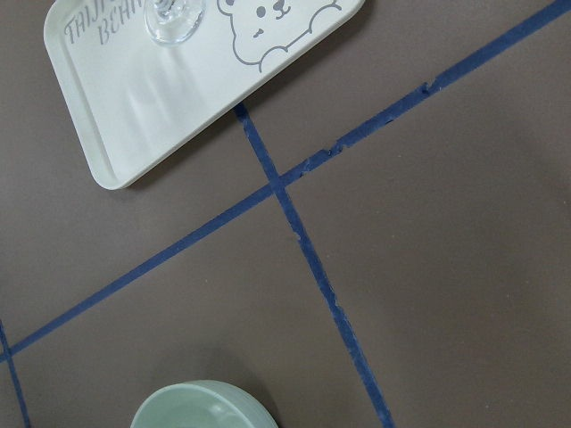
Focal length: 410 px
(1) Estimate depth: the point at (207, 298). I need it in cm.
Solution: about 35.8 centimeters
(2) Range to the point at (437, 357), in cm?
Solution: about 27.6 centimeters
(3) In this picture, how far from the camera is the point at (297, 230), in cm?
Solution: about 32.2 centimeters
(4) what depth is the point at (496, 60) at
I need it in cm.
Solution: about 26.4 centimeters
